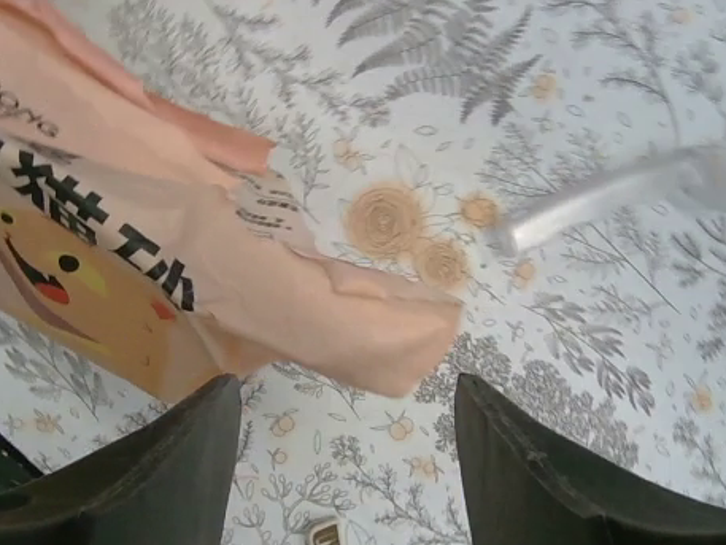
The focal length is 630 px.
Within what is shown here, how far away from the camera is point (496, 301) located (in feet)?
1.21

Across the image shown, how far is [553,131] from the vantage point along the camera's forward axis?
14.63 inches

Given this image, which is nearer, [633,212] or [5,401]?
[5,401]

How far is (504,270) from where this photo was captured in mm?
370

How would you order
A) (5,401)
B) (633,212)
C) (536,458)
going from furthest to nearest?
(633,212) > (5,401) > (536,458)

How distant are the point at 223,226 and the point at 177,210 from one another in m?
0.01

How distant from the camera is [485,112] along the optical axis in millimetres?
365

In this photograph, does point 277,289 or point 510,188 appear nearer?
point 277,289

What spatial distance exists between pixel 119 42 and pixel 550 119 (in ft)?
0.80

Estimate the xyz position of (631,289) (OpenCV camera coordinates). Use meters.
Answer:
(0.164, 0.011, 0.382)

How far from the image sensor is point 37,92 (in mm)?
187

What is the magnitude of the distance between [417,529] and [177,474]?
1.011 feet

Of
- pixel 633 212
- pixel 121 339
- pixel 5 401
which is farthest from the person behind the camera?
pixel 633 212

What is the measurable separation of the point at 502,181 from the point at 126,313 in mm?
231

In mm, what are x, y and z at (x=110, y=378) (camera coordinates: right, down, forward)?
(-140, 59, 339)

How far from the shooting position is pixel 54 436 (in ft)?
1.10

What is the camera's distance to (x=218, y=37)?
1.124ft

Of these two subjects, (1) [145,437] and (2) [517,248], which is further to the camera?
(2) [517,248]

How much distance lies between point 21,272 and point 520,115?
0.899 ft

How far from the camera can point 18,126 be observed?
0.18m

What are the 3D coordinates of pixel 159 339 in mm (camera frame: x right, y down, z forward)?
(-74, 24, 225)

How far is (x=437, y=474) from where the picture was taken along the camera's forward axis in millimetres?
368

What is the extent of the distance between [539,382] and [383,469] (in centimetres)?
10.8
